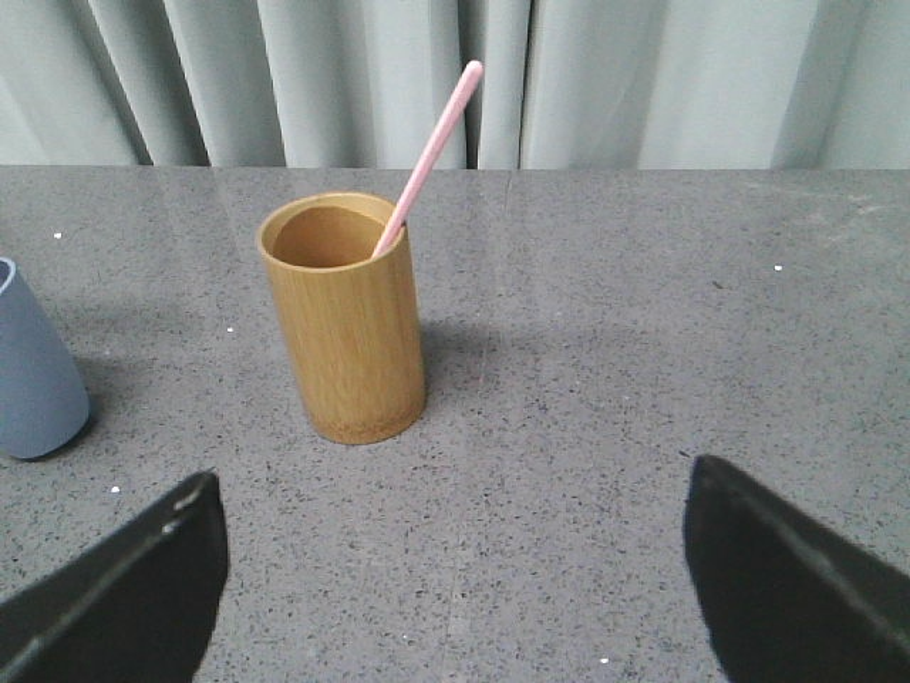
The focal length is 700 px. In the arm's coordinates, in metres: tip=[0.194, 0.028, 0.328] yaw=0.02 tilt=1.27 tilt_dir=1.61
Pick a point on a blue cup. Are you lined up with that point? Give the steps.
Blue cup: at (43, 390)
Going straight down, the gripper lands: below the image
Gap right in the image ≈ -0.253 m
Gap up in the image ≈ 0.222 m
Image right, in the arm's axes = (cos(yaw), sin(yaw)) = (cos(0.02), sin(0.02)) = (1.000, 0.020)
Image up, in the arm's axes = (-sin(yaw), cos(yaw)) = (-0.020, 1.000)
Move = gap right · image right + gap up · image up = -0.253 · (1.000, 0.020) + 0.222 · (-0.020, 1.000) = (-0.257, 0.217) m
Goal = tip + move = (0.194, 0.028) + (-0.257, 0.217) = (-0.063, 0.245) m
Distance to move = √((-0.257)² + 0.217²) = 0.336 m
Lined up (within 0.02 m)? 0.336 ≥ 0.02, so no
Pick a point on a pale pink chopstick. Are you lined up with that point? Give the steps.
Pale pink chopstick: at (472, 74)
Going straight down, the gripper lands: below the image
Gap right in the image ≈ 0.007 m
Gap up in the image ≈ 0.242 m
Image right, in the arm's axes = (cos(yaw), sin(yaw)) = (cos(0.02), sin(0.02)) = (1.000, 0.020)
Image up, in the arm's axes = (-sin(yaw), cos(yaw)) = (-0.020, 1.000)
Move = gap right · image right + gap up · image up = 0.007 · (1.000, 0.020) + 0.242 · (-0.020, 1.000) = (0.002, 0.242) m
Goal = tip + move = (0.194, 0.028) + (0.002, 0.242) = (0.196, 0.270) m
Distance to move = √(0.002² + 0.242²) = 0.242 m
Lined up (within 0.02 m)? 0.242 ≥ 0.02, so no
